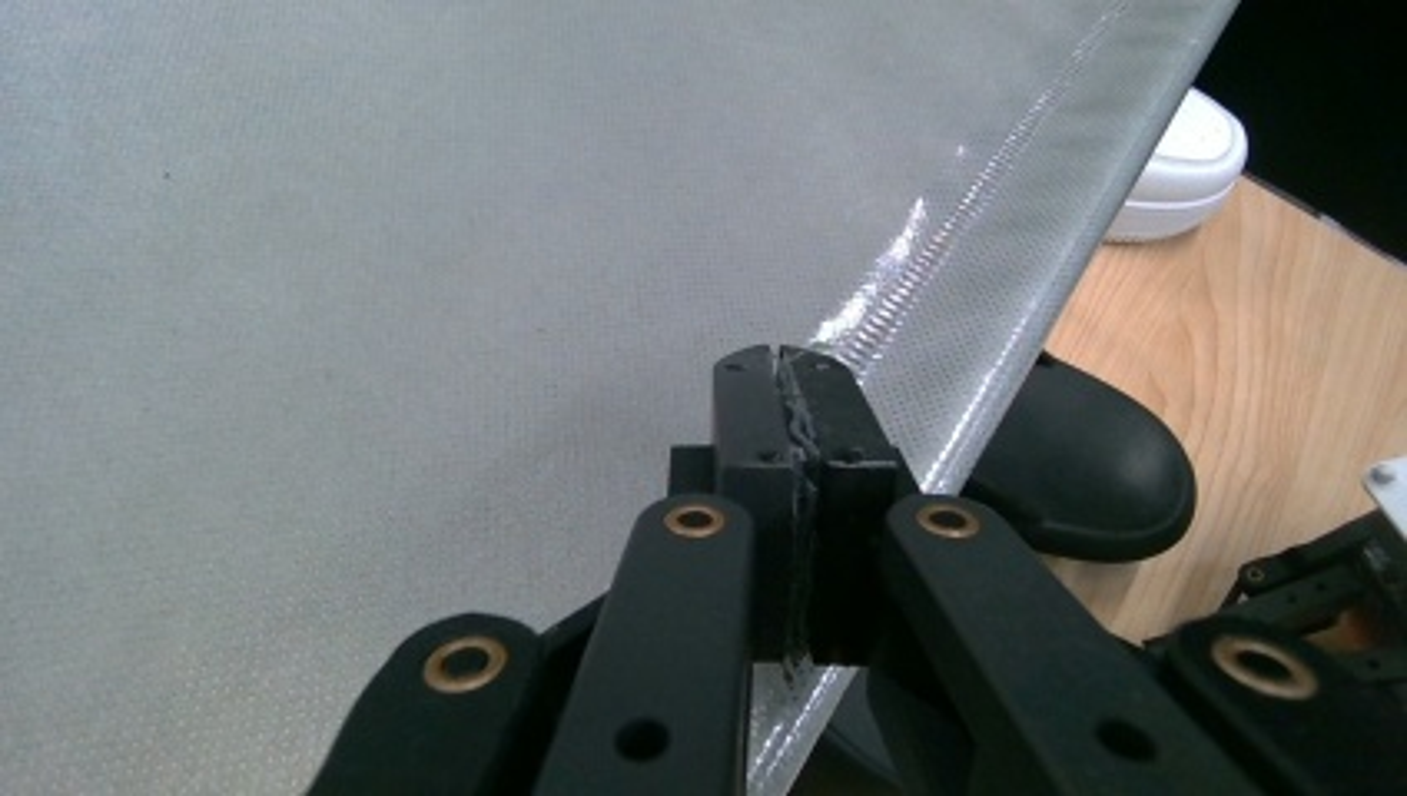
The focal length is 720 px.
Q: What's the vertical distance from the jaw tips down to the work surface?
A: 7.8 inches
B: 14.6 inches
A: A: 7.8 inches
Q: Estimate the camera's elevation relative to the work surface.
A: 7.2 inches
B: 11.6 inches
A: B: 11.6 inches
